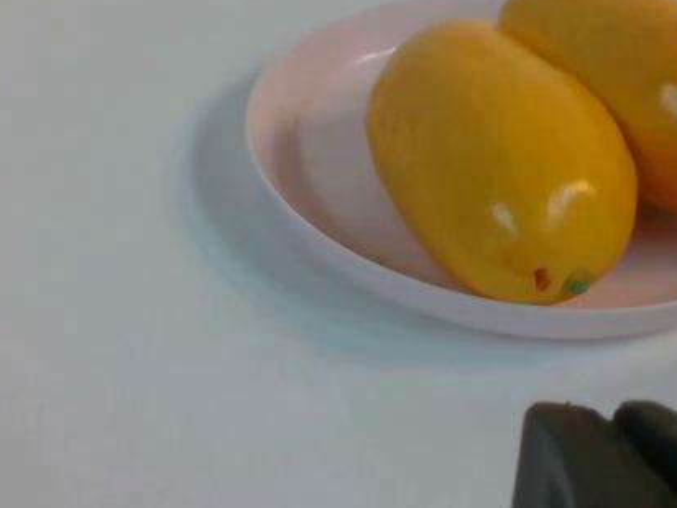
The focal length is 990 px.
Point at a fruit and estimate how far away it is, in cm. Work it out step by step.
Pixel: (505, 165)
Opposite edges: (421, 241), (579, 83)
Apparent size = √((579 − 421)² + (241 − 83)²) = 223 px
Physical size ≈ 6.2 cm
Depth = focal length × physical size ÷ apparent size = 990 × 6.2 ÷ 223 = 27.5 cm
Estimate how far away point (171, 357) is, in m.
0.28
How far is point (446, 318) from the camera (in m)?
0.28
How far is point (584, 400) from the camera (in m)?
0.27
